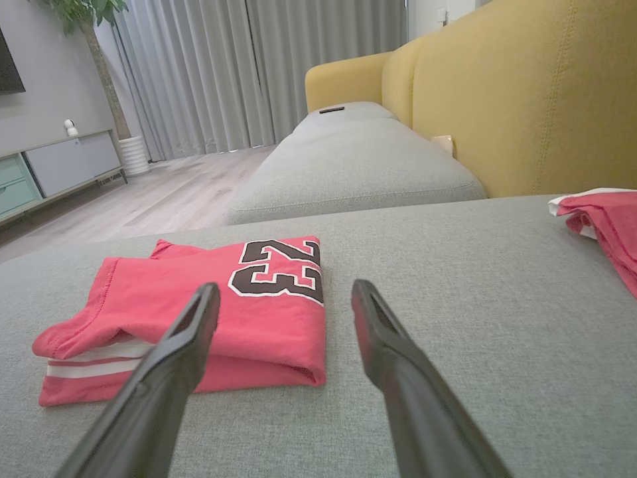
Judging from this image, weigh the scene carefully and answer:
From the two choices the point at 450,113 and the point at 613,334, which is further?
the point at 450,113

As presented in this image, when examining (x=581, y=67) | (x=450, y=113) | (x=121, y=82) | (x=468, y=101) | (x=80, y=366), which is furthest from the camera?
(x=121, y=82)

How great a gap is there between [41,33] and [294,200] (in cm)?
328.1

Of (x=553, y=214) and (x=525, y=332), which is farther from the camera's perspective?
(x=553, y=214)

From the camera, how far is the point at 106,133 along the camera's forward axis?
274.1 cm

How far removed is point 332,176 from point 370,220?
12.77 inches

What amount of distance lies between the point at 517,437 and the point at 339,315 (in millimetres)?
130

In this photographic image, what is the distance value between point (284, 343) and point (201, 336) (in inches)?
4.73

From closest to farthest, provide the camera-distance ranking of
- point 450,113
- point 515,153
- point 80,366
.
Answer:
1. point 80,366
2. point 515,153
3. point 450,113

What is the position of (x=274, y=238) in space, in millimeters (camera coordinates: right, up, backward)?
(-56, 1, -409)

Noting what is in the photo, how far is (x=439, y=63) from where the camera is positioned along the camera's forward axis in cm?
111.5

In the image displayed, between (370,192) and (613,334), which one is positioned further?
(370,192)

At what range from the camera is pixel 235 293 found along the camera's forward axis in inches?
9.13

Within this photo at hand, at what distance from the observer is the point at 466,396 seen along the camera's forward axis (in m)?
0.19

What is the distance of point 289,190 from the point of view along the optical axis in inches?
28.51

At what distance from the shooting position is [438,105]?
3.688ft

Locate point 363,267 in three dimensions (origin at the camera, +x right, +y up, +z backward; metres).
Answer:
(0.042, -0.027, -0.316)

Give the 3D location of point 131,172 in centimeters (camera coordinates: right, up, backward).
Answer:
(-192.4, 69.3, -321.3)

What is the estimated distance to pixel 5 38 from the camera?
2.16 meters

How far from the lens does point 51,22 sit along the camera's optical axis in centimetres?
258.5

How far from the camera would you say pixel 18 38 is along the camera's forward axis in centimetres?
225.9

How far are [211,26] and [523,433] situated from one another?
13.732ft

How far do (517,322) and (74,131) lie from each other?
358.1cm
